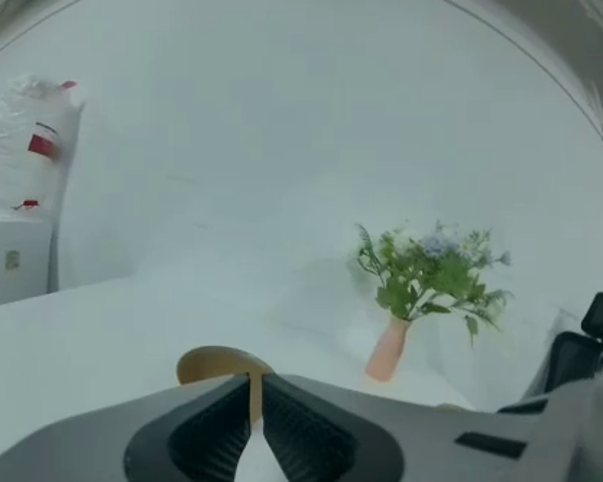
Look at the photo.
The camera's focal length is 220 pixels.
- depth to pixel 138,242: 527 millimetres.
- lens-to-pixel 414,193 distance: 582 millimetres.
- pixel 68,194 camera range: 509 millimetres.
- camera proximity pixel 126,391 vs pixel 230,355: Pixel 126,391.
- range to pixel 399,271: 405 millimetres.
